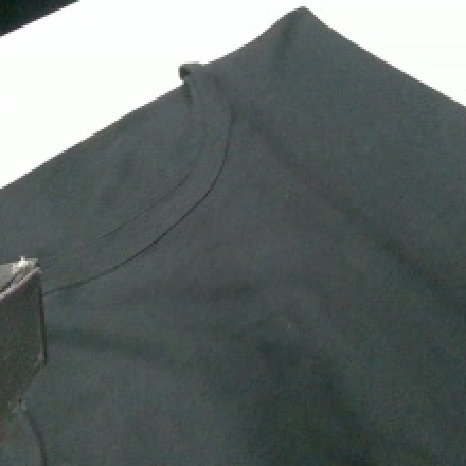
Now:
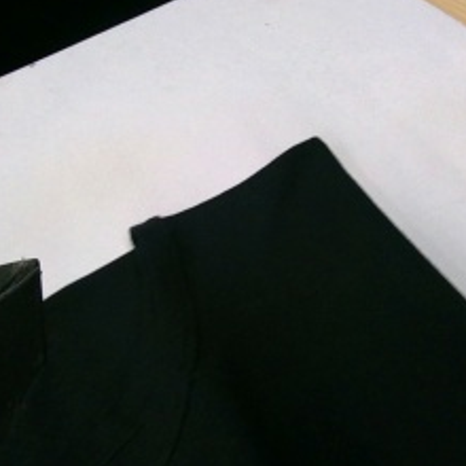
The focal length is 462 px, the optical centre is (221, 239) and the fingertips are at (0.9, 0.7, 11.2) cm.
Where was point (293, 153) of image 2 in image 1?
[285, 22]
